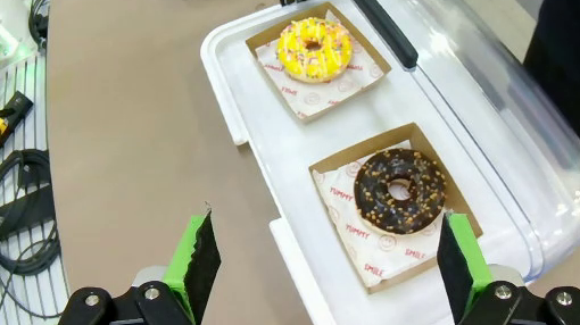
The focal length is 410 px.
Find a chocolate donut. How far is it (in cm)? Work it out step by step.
Position in the image: (407, 166)
Endpoints: (354, 191), (445, 191)
Size in pixels = 445 - 354 = 91 px
Physical size ~ 9.2 cm
Depth = focal length * physical size / size in pixels = 410 * 9.2 / 91 = 41.5 cm
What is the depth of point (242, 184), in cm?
44.8
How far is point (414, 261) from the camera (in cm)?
38.5
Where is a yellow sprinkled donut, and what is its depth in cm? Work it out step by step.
Position in the image: (314, 47)
Endpoints: (276, 50), (351, 50)
Size in pixels = 351 - 276 = 75 px
Physical size ~ 9.3 cm
Depth = focal length * physical size / size in pixels = 410 * 9.3 / 75 = 50.8 cm
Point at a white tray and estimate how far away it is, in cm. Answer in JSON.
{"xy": [398, 322], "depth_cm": 35.9}
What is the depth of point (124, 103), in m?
0.514
